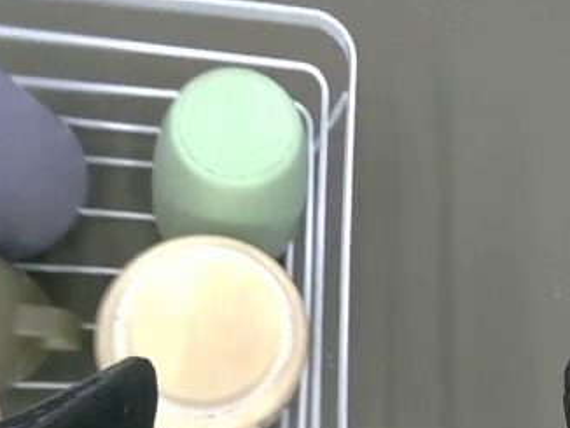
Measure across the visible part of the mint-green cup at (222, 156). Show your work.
True size ≈ 6.2 cm
Edges: (156, 145), (306, 170)
Size in pixels = √((306 − 156)² + (170 − 145)²) = 152 px
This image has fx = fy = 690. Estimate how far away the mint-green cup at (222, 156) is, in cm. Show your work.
Distance = focal length × true size / size in pixels = 690 × 6.2 / 152 = 28.1 cm
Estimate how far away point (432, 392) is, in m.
0.385
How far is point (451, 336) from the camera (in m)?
0.394
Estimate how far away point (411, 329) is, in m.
0.391
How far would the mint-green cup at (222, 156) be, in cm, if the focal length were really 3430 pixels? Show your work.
Distance = focal length × true size / size in pixels = 3430 × 6.2 / 152 = 139.9 cm
